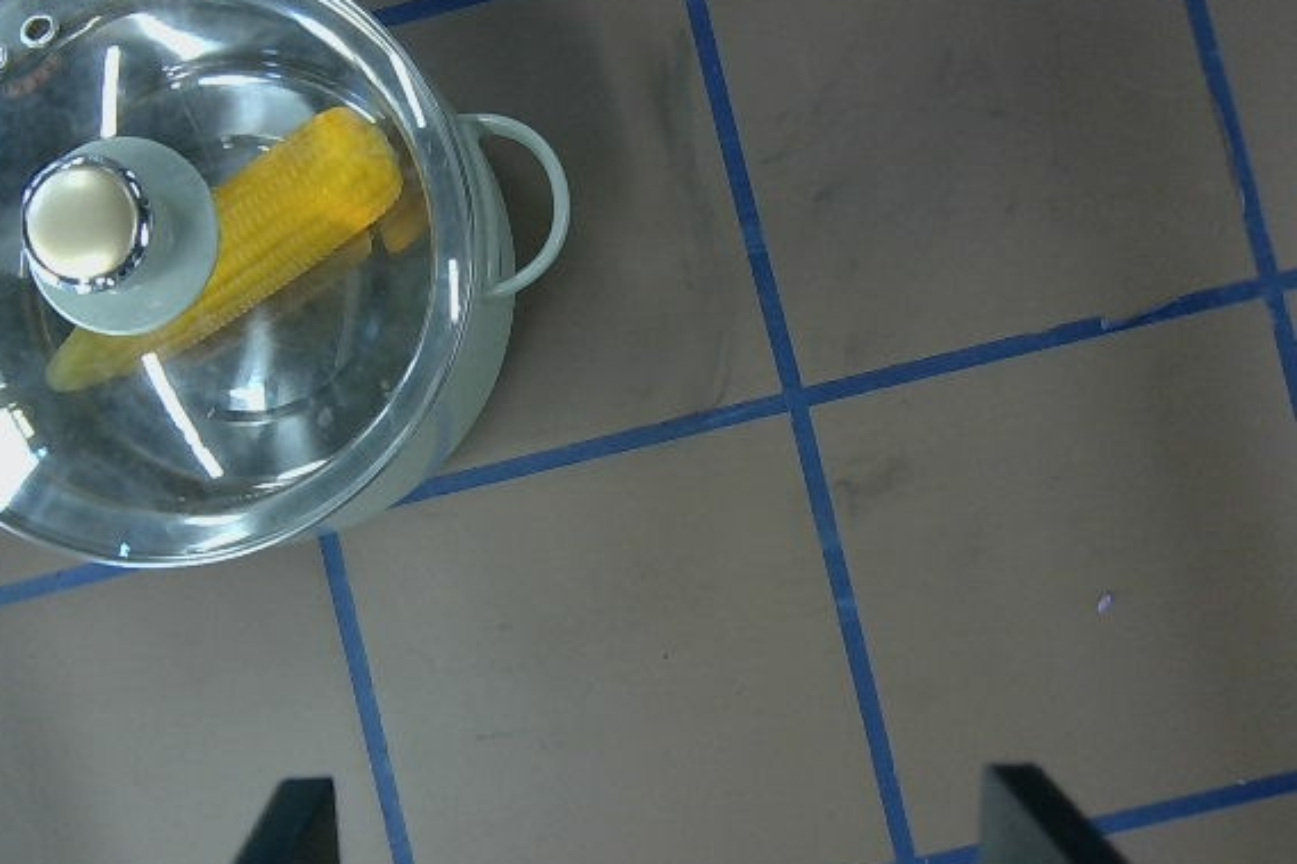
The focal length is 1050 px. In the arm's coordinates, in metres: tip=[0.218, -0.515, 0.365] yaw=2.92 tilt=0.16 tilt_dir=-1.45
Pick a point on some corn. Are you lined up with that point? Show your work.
Corn: pixel (327, 181)
Where the gripper would land: (642, 565)
Error right in the picture ≈ -0.126 m
Error up in the picture ≈ 0.167 m
Picture right, in the arm's axes = (cos(yaw), sin(yaw)) = (cos(2.92), sin(2.92)) = (-0.976, 0.220)
Picture up, in the arm's axes = (-sin(yaw), cos(yaw)) = (-0.220, -0.976)
Move = error right × picture right + error up × picture up = -0.126 × (-0.976, 0.220) + 0.167 × (-0.220, -0.976) = (0.086, -0.191) m
Target = tip + move = (0.218, -0.515) + (0.086, -0.191) = (0.304, -0.706) m
Distance to move = √(0.086² + (-0.191)²) = 0.209 m
Lined up (within 0.02 m)? 0.209 ≥ 0.02, so no
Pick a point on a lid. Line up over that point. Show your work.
Lid: pixel (128, 67)
Where the gripper would land: (642, 565)
Error right in the picture ≈ -0.208 m
Error up in the picture ≈ 0.217 m
Picture right, in the arm's axes = (cos(yaw), sin(yaw)) = (cos(2.92), sin(2.92)) = (-0.976, 0.220)
Picture up, in the arm's axes = (-sin(yaw), cos(yaw)) = (-0.220, -0.976)
Move = error right × picture right + error up × picture up = -0.208 × (-0.976, 0.220) + 0.217 × (-0.220, -0.976) = (0.155, -0.258) m
Target = tip + move = (0.218, -0.515) + (0.155, -0.258) = (0.373, -0.773) m
Distance to move = √(0.155² + (-0.258)²) = 0.301 m
Lined up before moving (within 0.02 m)? 0.301 ≥ 0.02, so no
